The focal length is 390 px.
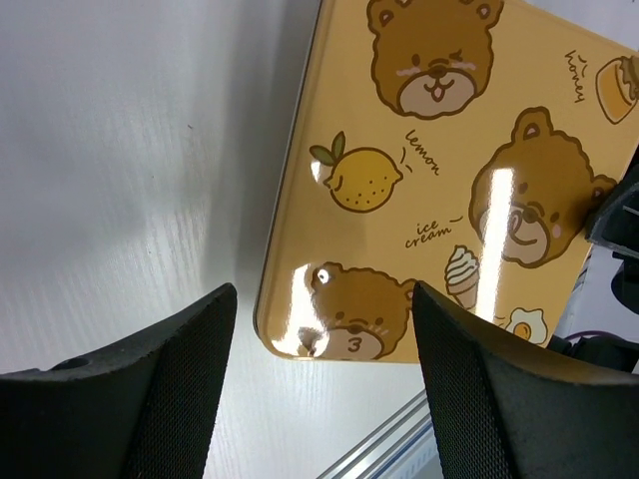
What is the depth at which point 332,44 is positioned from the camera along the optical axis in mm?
153

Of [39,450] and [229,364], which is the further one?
[229,364]

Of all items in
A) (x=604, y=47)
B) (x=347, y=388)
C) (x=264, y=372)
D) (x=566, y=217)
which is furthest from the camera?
(x=347, y=388)

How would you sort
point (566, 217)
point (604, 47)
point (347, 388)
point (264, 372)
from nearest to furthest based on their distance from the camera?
point (604, 47) < point (566, 217) < point (264, 372) < point (347, 388)

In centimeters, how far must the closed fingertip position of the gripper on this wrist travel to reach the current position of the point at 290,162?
5.4

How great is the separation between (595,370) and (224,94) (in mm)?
165

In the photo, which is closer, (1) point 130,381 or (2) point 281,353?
(1) point 130,381

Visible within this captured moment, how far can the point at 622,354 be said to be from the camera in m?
0.457

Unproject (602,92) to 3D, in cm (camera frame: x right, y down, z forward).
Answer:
(13.7, -7.4, 19.1)

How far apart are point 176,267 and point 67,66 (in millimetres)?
90

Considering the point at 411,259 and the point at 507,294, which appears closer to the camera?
the point at 411,259

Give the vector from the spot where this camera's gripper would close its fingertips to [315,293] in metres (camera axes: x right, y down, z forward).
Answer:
(-0.003, 0.005, 0.030)

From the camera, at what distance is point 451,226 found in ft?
0.633

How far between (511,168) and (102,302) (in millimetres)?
199

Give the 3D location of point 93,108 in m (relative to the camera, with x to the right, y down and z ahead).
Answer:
(-0.085, -0.049, 0.142)

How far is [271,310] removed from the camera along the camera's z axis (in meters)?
0.177

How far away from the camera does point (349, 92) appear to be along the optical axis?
0.524 feet

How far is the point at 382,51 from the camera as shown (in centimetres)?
15.9

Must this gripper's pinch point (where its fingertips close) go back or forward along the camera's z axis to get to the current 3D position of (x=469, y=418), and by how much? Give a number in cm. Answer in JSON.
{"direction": "back", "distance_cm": 6.0}

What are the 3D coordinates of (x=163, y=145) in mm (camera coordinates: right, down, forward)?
(-67, -40, 162)

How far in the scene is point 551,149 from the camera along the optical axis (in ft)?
0.635

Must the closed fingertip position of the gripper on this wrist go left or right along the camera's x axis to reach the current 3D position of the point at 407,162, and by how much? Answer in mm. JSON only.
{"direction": "right", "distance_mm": 39}

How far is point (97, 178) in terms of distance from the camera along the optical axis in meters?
0.150

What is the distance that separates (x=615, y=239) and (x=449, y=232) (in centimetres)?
11.0

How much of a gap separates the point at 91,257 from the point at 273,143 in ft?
0.319

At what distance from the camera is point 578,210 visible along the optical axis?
212mm

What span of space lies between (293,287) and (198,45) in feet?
0.358
